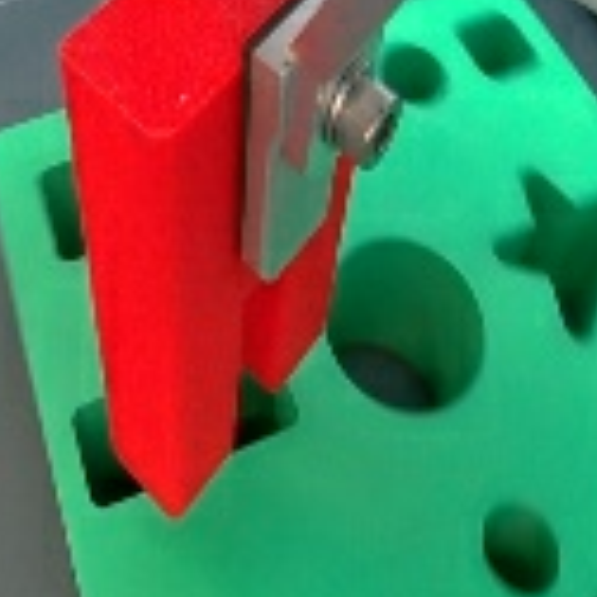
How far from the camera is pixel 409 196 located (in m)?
0.275

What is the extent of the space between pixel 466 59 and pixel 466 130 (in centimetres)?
3.1

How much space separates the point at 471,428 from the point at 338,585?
58mm

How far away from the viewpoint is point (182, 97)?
112mm

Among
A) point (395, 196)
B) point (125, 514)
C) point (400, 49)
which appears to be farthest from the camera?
point (400, 49)

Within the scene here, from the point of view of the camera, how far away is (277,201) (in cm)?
12.8

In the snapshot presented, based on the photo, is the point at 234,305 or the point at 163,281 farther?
the point at 234,305

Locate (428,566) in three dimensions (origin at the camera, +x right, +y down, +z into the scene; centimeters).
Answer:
(3.6, 5.6, 21.4)

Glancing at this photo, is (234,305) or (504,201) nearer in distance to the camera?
(234,305)

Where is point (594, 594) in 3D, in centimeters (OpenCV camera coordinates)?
(8.1, 6.2, 21.7)

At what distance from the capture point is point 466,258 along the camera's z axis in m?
0.266

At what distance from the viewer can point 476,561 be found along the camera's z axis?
0.710 feet

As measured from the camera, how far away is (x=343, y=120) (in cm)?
11.4

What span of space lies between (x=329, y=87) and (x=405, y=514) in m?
0.132

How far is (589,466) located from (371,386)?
0.273 feet

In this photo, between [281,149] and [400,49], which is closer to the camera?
[281,149]

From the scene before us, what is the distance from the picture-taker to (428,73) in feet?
1.036

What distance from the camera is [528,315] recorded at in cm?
25.8

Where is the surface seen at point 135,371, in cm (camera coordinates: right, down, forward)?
(-3.5, 1.2, 15.5)

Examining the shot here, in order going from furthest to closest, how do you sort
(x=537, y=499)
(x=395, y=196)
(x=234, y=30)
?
(x=395, y=196) → (x=537, y=499) → (x=234, y=30)

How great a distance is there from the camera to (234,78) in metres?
0.115

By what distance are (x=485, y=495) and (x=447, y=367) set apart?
0.198 feet

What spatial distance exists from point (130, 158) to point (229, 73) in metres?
0.019
